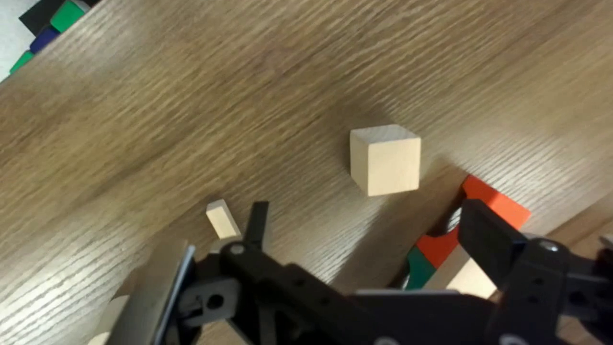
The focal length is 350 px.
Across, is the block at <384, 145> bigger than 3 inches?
no

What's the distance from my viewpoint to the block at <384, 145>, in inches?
7.0 inches

